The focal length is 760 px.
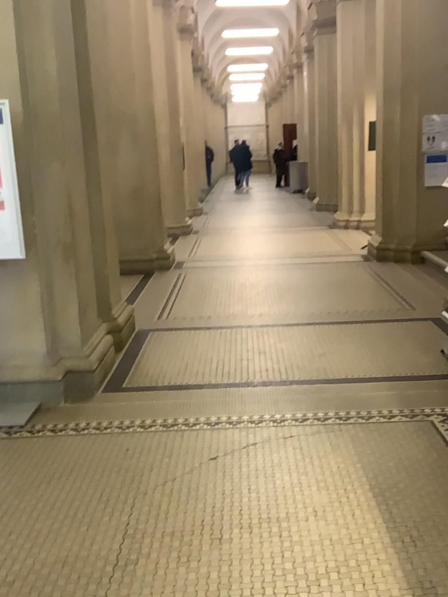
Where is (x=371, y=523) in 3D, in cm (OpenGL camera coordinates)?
(60, -92, -308)

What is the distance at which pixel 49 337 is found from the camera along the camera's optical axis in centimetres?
497

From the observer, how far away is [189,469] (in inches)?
146

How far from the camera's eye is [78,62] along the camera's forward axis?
474 cm

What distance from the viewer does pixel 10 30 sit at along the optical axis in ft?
14.6

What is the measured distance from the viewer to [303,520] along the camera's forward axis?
3146 mm

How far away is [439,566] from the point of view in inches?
108

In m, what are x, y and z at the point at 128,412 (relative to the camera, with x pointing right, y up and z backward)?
(-0.56, -0.67, -4.50)

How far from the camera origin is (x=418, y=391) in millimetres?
4605

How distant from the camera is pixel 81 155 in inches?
193

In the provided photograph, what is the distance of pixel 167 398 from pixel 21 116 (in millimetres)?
1902

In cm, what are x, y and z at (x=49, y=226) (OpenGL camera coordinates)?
(-108, 45, -481)

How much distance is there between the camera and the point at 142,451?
3.95 m
